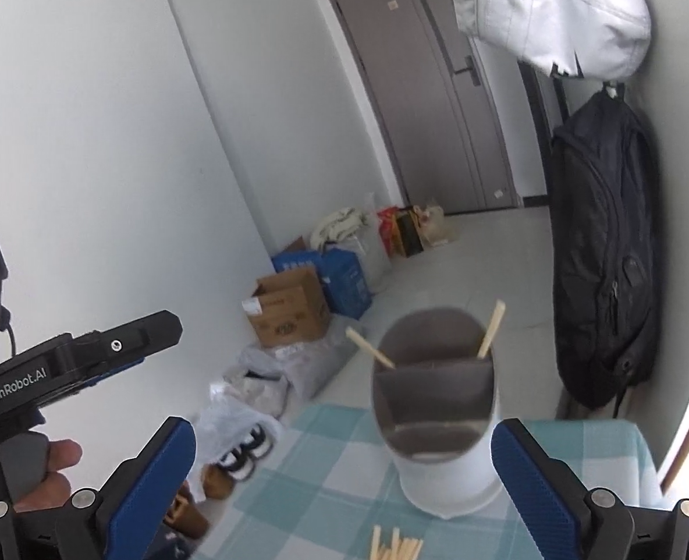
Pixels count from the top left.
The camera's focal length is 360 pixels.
Prompt: What's the range from the camera to point x=539, y=516 in meters? Reply in plain English.
Response: That's 0.066 meters.

Prompt: Please tell me the depth of point x=397, y=96 as seen from the camera. Use meters. Reply in plain English.
Response: 2.315 meters, roughly.

Prompt: distance from camera to point x=314, y=449 in meters? Reply in plain English.
Response: Looks like 0.432 meters.

Prompt: So how far away from us is point x=272, y=316 in this picture in meters? Reply in plain English.
Response: It's about 1.290 meters away.

Prompt: Depth reading at point x=422, y=533 in meters? Reply in plain English.
Response: Depth: 0.278 meters.

Prompt: Report the depth value at point x=489, y=435. Use meters. Reply in plain English.
Response: Approximately 0.245 meters.

Prompt: depth of point x=463, y=332
Use meters. Reply in plain English.
Response: That's 0.303 meters.

